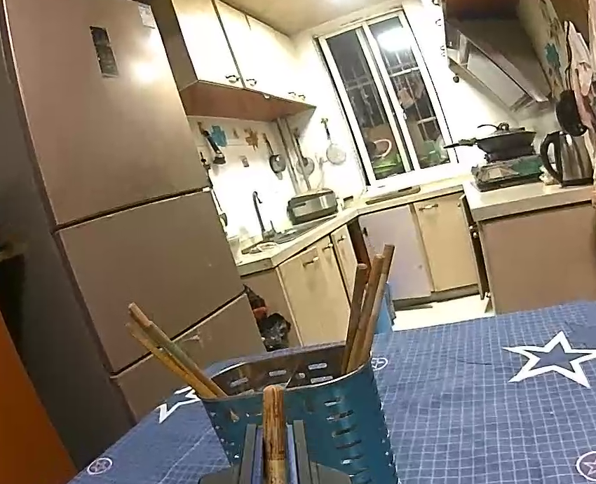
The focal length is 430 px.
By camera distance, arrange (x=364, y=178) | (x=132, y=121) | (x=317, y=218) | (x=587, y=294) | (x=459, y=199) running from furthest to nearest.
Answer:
(x=364, y=178)
(x=317, y=218)
(x=459, y=199)
(x=587, y=294)
(x=132, y=121)

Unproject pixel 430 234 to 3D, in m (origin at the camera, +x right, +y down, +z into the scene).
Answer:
(0.908, -0.069, 2.894)

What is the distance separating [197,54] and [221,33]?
0.378m

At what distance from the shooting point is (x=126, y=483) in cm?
46.5

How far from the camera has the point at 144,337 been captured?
1.100 ft

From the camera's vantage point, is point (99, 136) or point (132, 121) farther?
point (132, 121)

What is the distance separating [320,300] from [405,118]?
6.679 ft

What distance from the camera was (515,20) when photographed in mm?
1749

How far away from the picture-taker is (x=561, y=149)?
138.9cm

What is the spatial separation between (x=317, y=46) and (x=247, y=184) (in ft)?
4.831

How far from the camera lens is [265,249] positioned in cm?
208.4

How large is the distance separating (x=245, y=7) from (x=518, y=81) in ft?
5.873

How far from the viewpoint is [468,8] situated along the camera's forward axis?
170.6 centimetres

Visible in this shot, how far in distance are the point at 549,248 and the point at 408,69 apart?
2.424 m

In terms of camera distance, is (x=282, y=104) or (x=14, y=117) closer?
(x=14, y=117)

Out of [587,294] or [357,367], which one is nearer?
[357,367]

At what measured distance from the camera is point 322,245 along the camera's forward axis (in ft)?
7.501

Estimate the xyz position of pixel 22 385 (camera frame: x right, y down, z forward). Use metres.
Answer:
(-0.686, 0.331, 0.872)

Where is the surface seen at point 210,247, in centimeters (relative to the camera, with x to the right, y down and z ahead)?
(-25.8, 1.4, 125.9)

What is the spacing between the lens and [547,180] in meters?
1.560

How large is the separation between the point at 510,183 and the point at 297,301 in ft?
3.766

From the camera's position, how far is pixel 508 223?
138.1 cm

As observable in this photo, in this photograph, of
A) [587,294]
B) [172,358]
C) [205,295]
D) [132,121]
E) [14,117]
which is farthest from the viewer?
[587,294]
